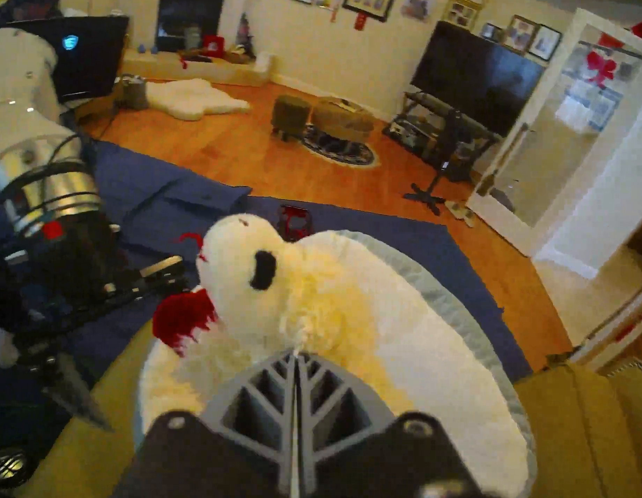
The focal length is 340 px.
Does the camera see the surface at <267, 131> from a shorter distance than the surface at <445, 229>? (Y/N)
N.

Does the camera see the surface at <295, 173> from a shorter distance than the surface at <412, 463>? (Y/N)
N.

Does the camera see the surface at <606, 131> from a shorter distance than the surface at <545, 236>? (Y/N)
Y.

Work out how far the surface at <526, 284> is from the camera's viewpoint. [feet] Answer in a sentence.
From the look of it, the surface at <526, 284> is 8.7 ft from the camera.

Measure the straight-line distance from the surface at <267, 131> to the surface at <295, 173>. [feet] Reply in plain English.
Straight-line distance, the surface at <267, 131> to the surface at <295, 173>: 2.6 ft.

